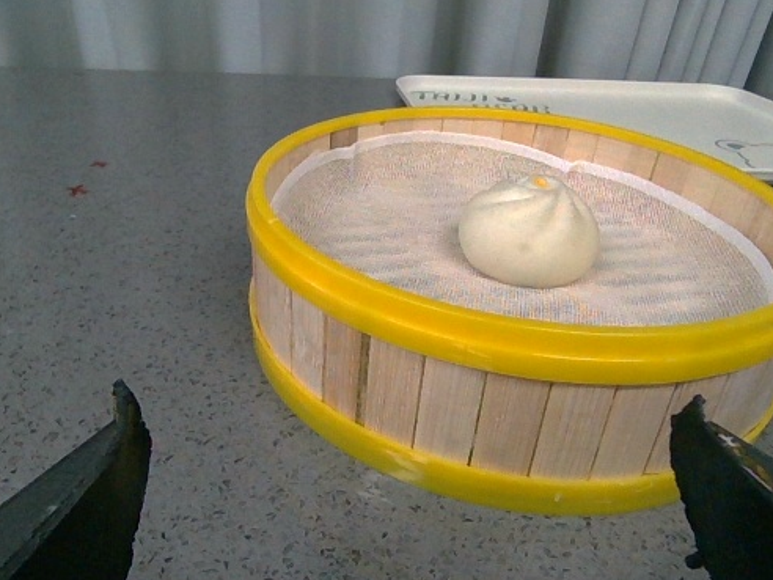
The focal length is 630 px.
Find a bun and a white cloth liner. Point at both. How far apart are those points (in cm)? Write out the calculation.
Bun: at (530, 230), depth ≈ 24.9 cm
White cloth liner: at (381, 222), depth ≈ 30.5 cm
Gap across the image ≈ 5.7 cm
Depth gap = 30.5 - 24.9 = 5.6 cm
Distance = √(gap across the image² + depth gap²) = √(5.7² + 5.6²) = 8.0 cm
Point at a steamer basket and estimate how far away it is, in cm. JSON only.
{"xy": [365, 371], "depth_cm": 19.2}
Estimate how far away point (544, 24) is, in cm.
72.1
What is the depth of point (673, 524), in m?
0.196
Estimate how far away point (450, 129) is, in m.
0.349
